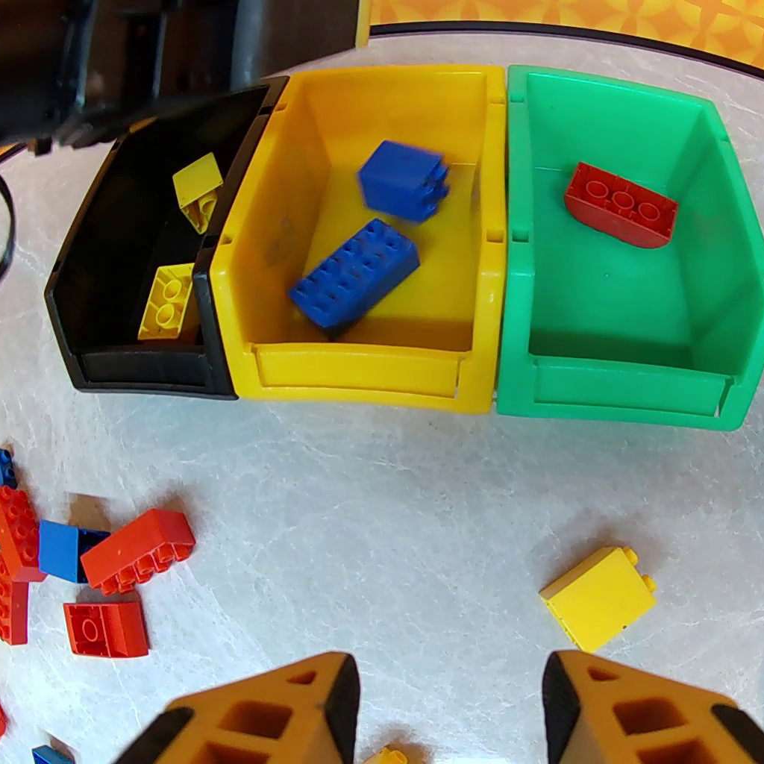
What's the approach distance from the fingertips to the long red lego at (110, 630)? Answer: 73 millimetres.
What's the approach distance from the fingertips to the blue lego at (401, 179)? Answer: 222 millimetres.
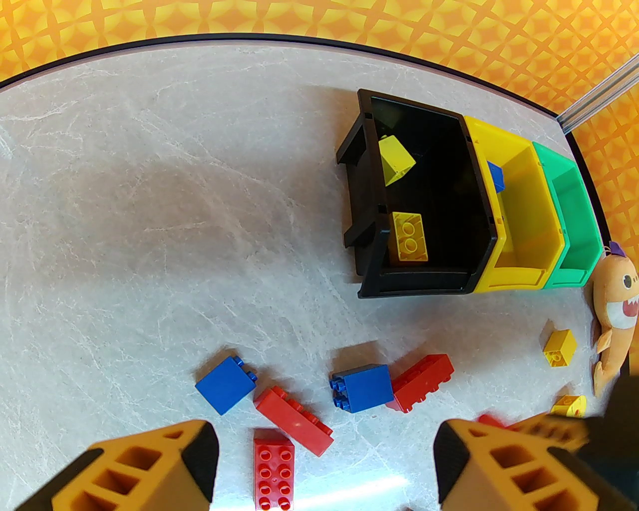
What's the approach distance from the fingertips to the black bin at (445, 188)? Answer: 262 millimetres.
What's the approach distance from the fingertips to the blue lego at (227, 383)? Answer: 116 millimetres.
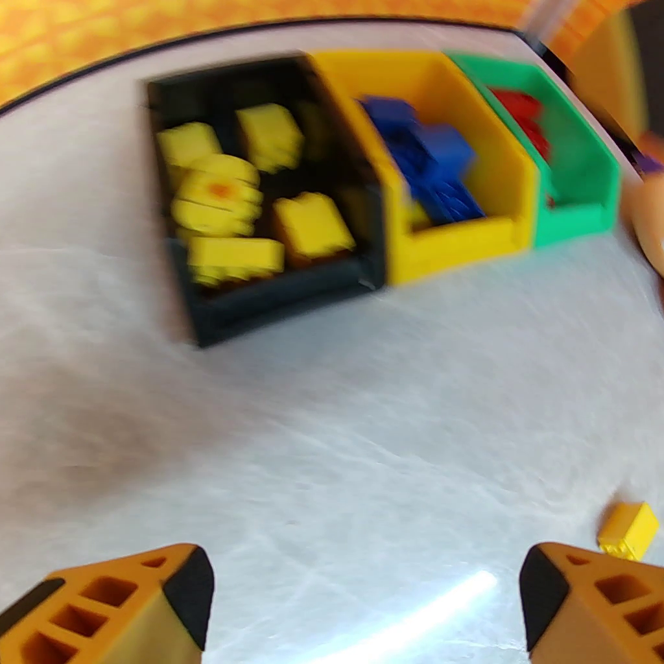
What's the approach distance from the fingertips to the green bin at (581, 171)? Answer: 306 millimetres.
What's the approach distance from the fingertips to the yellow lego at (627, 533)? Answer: 90 millimetres.
